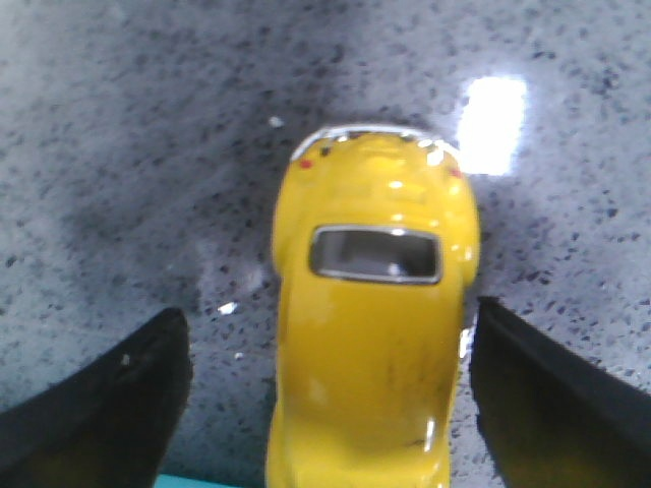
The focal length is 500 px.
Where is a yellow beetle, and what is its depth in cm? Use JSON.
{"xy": [376, 236], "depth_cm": 9.4}
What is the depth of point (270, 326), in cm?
13.4
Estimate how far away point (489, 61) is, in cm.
10.8
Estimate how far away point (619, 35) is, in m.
0.105
